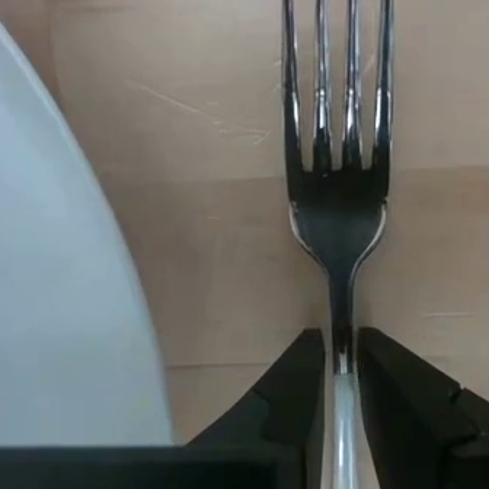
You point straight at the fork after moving 2 mm left and 34 mm up.
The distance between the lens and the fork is 97 mm.
